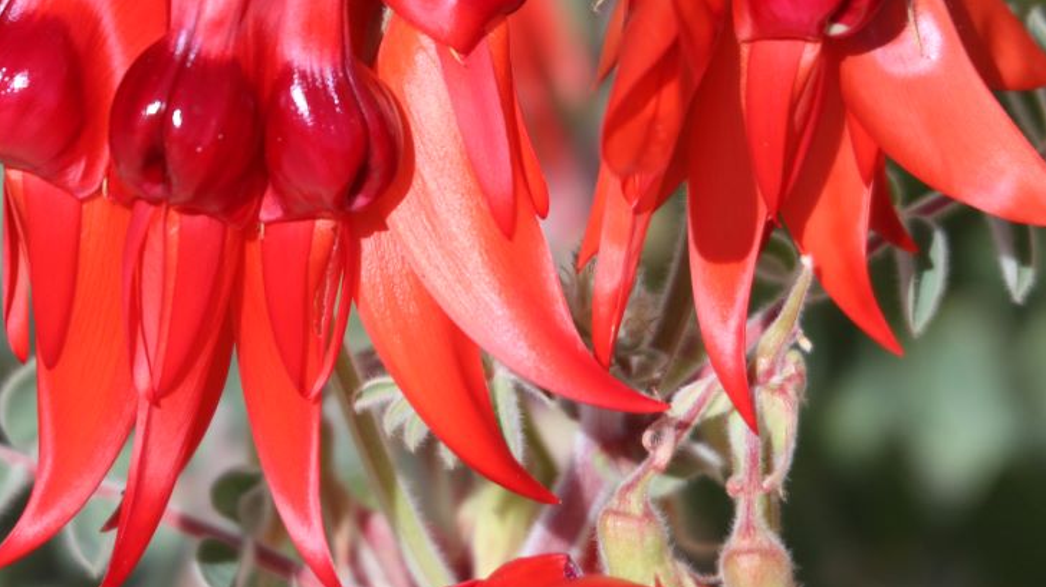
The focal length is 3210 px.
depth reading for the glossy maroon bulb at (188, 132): 33 cm
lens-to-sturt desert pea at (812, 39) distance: 33 cm
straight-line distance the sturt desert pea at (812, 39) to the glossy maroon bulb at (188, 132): 7 cm
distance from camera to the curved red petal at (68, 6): 33 cm
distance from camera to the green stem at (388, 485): 37 cm
